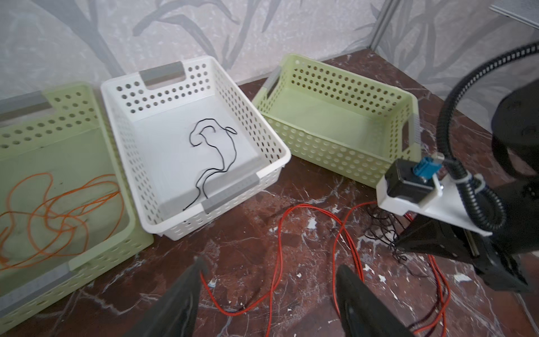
[request] How far ahead, along the approach direction, is the white basket @ column 154, row 117 from the gripper fingers? [metres] A rough figure will do.
[reply] 0.34
[request] Could you tell me how far to the left or right the pale green basket @ column 345, row 121 is from the fingers? [metres] A rough figure will do.
[reply] right 0.19
[request] Is the white basket @ column 154, row 117 positioned to the left or right of the gripper in this frame?
[reply] left
